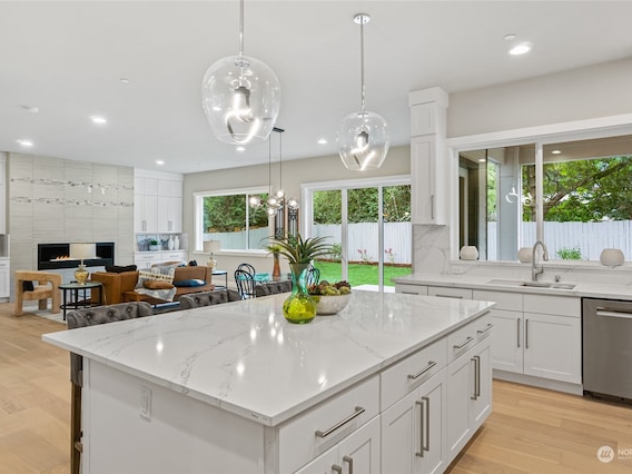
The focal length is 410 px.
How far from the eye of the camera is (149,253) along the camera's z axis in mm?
9969

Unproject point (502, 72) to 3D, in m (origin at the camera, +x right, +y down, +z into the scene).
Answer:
(1.80, -1.59, 3.95)

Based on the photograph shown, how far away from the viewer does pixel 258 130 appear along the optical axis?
1991mm

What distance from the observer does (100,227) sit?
912 centimetres

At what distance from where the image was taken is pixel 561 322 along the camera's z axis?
11.0 feet

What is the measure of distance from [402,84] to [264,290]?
8.54 feet

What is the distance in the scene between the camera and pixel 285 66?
3.84 m

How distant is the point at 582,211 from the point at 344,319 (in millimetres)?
3121

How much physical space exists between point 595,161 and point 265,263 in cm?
654

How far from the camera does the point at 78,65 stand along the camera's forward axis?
12.6ft

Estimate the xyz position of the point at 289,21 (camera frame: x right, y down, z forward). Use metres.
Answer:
(-0.19, -1.59, 3.04)

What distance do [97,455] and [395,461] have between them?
1.21m

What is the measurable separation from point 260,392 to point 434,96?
13.1 ft

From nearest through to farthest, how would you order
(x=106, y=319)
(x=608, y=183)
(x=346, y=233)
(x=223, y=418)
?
(x=223, y=418) → (x=106, y=319) → (x=608, y=183) → (x=346, y=233)

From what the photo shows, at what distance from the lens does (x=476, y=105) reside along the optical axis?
438cm

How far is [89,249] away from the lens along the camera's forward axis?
877 cm

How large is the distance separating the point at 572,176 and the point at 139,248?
910cm

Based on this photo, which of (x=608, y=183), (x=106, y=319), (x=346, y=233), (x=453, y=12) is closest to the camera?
(x=106, y=319)

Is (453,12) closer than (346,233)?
Yes

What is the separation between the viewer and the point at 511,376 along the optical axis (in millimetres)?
3708

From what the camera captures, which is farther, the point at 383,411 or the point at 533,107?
the point at 533,107

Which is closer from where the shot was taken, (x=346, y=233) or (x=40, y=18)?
(x=40, y=18)

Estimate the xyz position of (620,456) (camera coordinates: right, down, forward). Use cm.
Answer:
(183, 132, 244)
